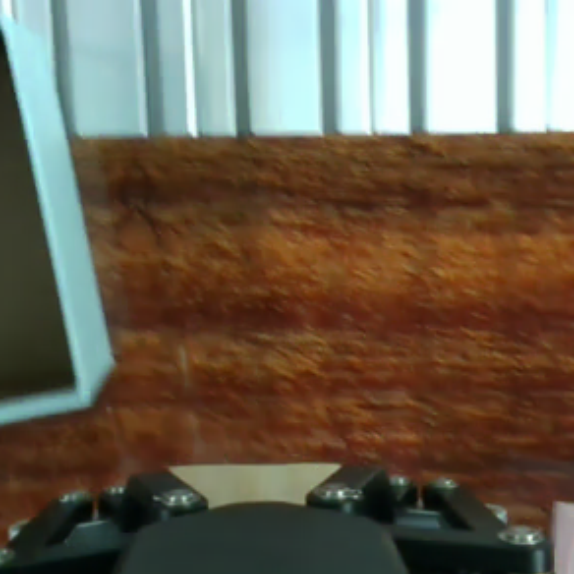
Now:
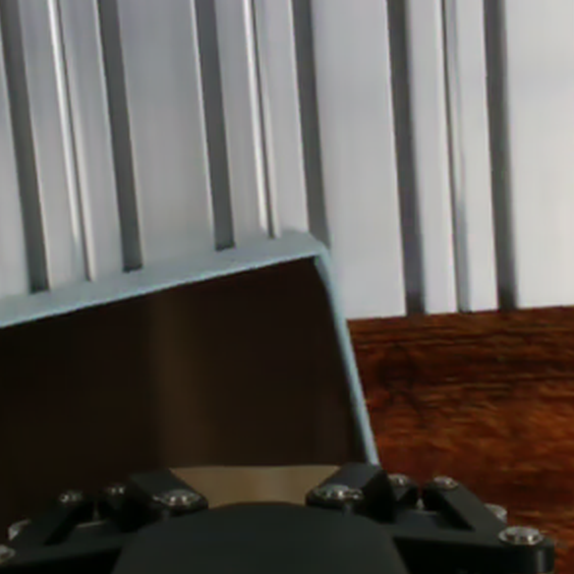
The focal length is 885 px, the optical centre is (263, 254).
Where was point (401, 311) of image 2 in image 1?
[142, 131]
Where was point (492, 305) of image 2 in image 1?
[229, 130]
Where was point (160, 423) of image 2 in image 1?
out of view
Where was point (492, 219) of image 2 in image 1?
[230, 47]
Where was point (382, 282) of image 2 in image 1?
[123, 101]
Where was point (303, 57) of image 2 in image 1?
out of view
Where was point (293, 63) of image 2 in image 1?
out of view
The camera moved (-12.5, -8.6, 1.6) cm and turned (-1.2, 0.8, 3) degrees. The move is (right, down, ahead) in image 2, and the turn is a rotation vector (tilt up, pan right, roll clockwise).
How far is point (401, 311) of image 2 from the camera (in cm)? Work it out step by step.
Match in image 1: (142, 131)
Lens distortion: small
Without the rotation = (142, 131) rotated by (1.2, -0.8, -3) degrees = (122, 119)
Parallax in x = 122 - 401 = -279 px
Pixels from centre = 122 - 263 = -141 px
Depth = (focal length * move right - pixels from centre * move ahead) / parallax = (885 * (-12.5) - (-141) * 1.6) / (-279) = (-11062.5 - (-225.6)) / (-279) = -10836.9 / (-279) = 38.8 cm
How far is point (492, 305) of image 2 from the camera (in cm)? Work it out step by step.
Match in image 1: (229, 130)
Lens distortion: small
Without the rotation = (229, 130) rotated by (1.2, -0.8, -3) degrees = (210, 113)
Parallax in x = 210 - 492 = -282 px
Pixels from centre = 210 - 263 = -53 px
Depth = (focal length * move right - pixels from centre * move ahead) / parallax = (885 * (-12.5) - (-53) * 1.6) / (-282) = (-11062.5 - (-84.8)) / (-282) = -10977.7 / (-282) = 38.9 cm
